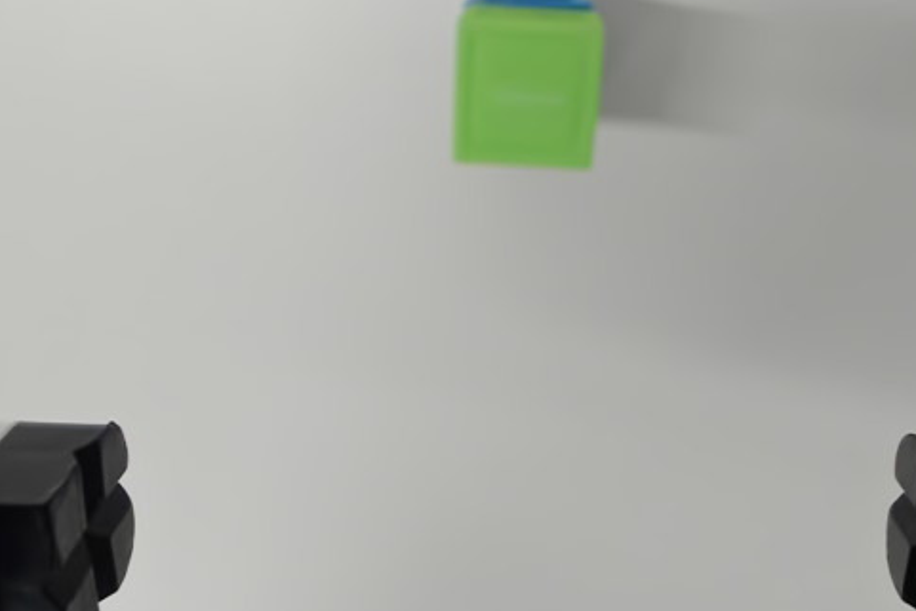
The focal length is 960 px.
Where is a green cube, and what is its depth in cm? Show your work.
Position in the image: (526, 59)
Opposite edges: (458, 76), (599, 85)
Size in the image = sqrt((599 - 458)^2 + (85 - 76)^2) = 141 px
Physical size: about 5.2 cm
Distance from the camera = focal length * physical size / size in the image = 960 * 5.2 / 141 = 35.4 cm
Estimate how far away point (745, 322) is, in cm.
49.8
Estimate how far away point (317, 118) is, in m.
0.472
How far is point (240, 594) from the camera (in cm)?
54.9
